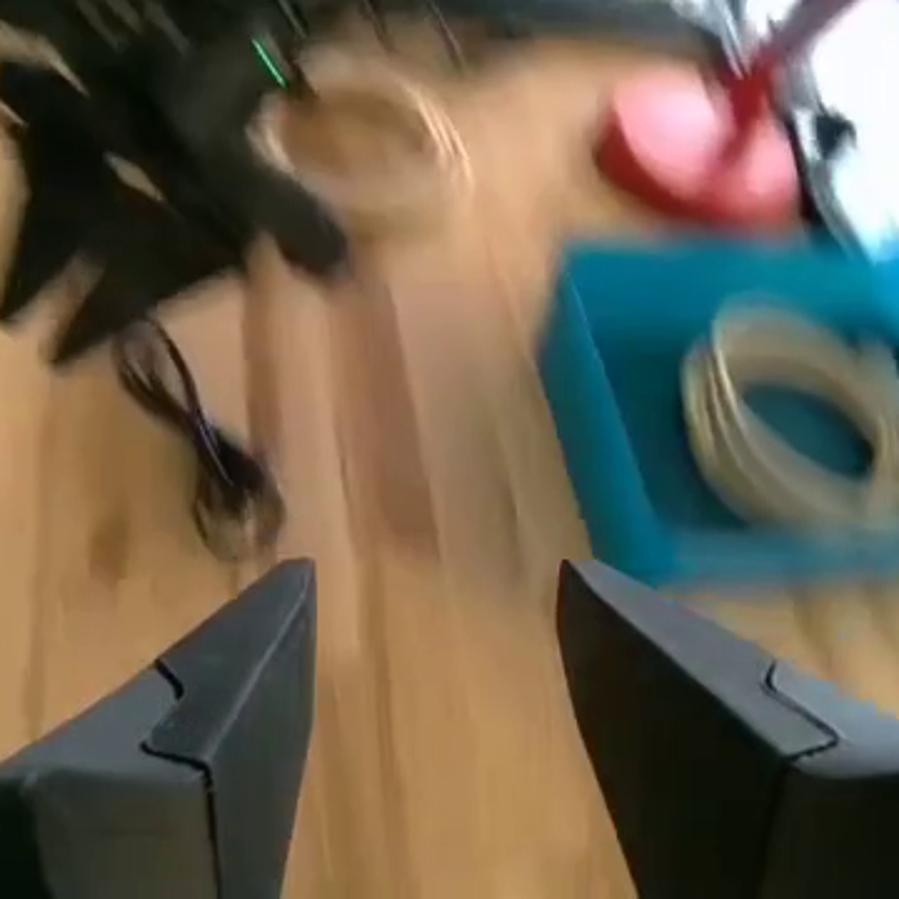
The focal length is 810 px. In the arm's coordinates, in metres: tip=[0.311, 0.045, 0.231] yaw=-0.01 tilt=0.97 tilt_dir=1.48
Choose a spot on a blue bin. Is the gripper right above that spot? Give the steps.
Blue bin: pixel (643, 295)
Spot straight below the gripper: (323, 860)
Error right in the picture ≈ 0.174 m
Error up in the picture ≈ 0.299 m
Picture right, in the arm's axes = (cos(yaw), sin(yaw)) = (cos(-0.01), sin(-0.01)) = (1.000, -0.010)
Picture up, in the arm's axes = (-sin(yaw), cos(yaw)) = (0.010, 1.000)
Move = error right · picture right + error up · picture up = 0.174 · (1.000, -0.010) + 0.299 · (0.010, 1.000) = (0.177, 0.297) m
New position = tip + move = (0.311, 0.045) + (0.177, 0.297) = (0.488, 0.342) m
Length of the move = √(0.177² + 0.297²) = 0.346 m
Lined up (within 0.02 m)? 0.346 ≥ 0.02, so no
